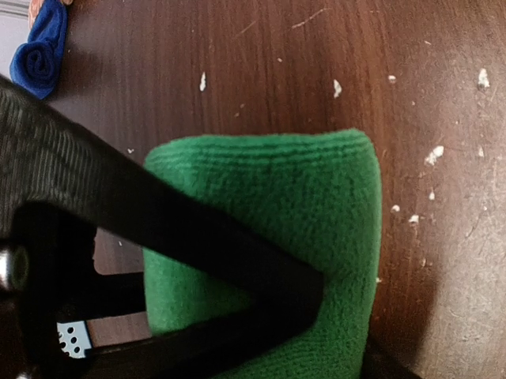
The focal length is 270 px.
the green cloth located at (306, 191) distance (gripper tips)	2.6 in
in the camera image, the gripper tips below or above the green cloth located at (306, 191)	below
